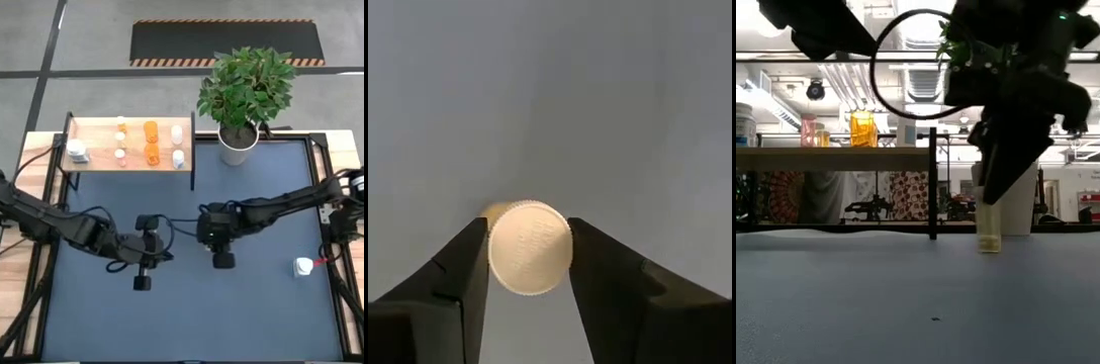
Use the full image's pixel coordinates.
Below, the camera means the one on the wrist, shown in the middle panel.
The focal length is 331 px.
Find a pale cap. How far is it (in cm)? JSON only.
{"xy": [530, 248], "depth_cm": 9.3}
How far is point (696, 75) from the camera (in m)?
0.155
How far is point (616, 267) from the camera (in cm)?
7.5
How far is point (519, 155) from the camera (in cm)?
15.2
